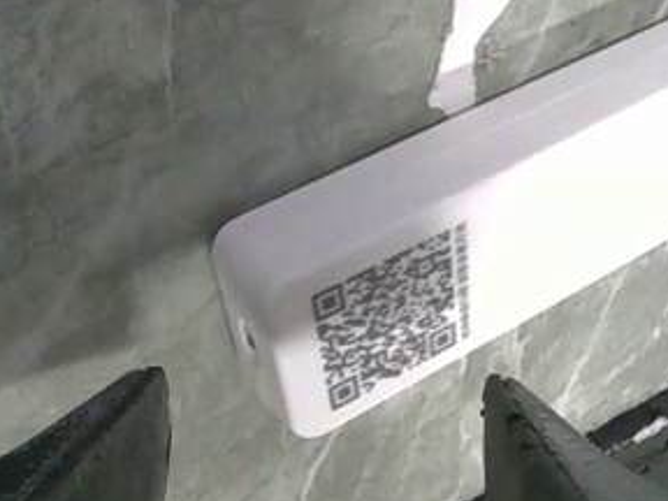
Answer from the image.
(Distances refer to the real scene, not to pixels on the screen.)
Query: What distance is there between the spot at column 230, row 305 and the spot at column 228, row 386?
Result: Somewhere around 2.5 centimetres.
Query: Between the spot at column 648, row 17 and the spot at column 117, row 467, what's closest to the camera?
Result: The spot at column 117, row 467 sits closer.
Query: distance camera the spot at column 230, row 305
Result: I'd estimate 15.9 centimetres.
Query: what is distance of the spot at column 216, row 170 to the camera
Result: I'd estimate 15.3 centimetres.
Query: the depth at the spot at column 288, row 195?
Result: The spot at column 288, row 195 sits about 15.9 centimetres away.
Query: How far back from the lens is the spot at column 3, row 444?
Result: The spot at column 3, row 444 sits about 15.8 centimetres away.
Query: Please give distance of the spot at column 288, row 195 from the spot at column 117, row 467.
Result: Just about 5.5 centimetres.
